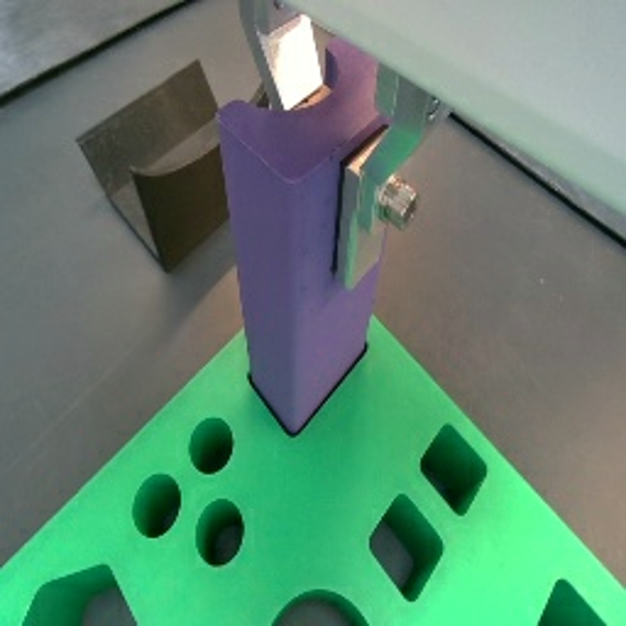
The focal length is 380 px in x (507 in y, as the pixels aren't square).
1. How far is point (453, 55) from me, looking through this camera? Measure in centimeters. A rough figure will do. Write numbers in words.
seven centimetres
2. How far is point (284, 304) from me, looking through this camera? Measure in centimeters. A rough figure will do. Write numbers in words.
fourteen centimetres
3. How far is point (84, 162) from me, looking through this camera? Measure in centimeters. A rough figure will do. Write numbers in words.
thirty-four centimetres
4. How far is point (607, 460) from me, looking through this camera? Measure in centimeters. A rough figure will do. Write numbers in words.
twenty-five centimetres
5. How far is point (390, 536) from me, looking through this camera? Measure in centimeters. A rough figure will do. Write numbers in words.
twenty-two centimetres
